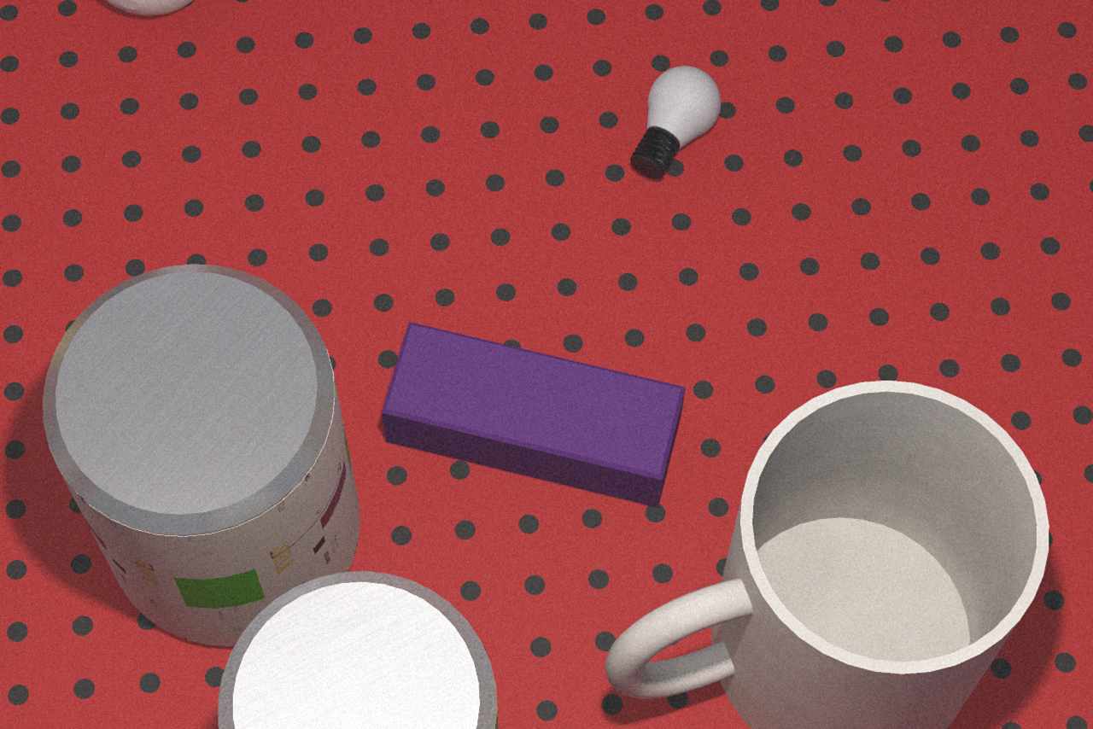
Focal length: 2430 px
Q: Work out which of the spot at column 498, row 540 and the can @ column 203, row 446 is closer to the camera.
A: can @ column 203, row 446
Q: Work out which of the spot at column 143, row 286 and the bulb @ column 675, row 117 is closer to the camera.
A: spot at column 143, row 286
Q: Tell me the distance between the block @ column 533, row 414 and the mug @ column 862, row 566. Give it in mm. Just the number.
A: 106
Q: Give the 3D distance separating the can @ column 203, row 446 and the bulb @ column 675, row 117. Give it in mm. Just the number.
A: 210
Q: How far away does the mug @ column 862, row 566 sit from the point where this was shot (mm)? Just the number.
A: 708
